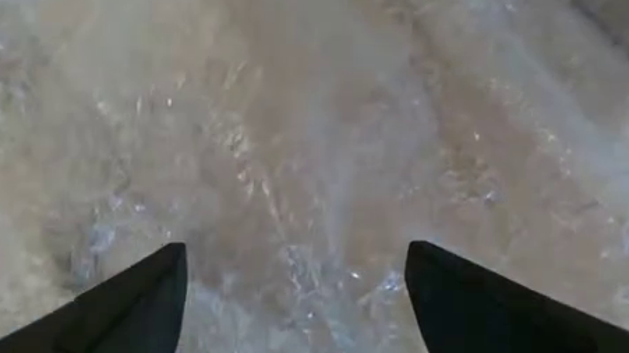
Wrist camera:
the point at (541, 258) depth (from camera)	147 mm.
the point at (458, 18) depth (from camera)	166 mm.
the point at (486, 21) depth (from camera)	168 mm.
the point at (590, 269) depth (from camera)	149 mm.
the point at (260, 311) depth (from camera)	127 mm.
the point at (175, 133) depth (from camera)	136 mm.
